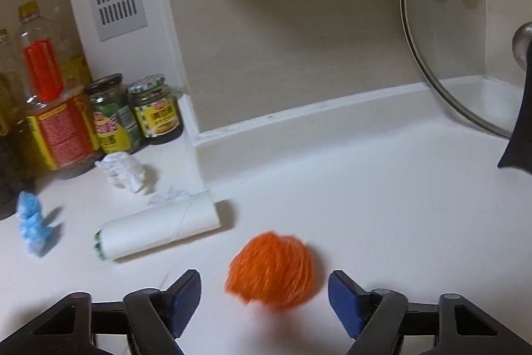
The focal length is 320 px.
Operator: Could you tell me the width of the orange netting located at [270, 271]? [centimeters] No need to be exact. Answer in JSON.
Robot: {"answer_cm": 6}
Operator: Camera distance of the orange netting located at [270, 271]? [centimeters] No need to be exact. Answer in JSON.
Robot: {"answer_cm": 19}
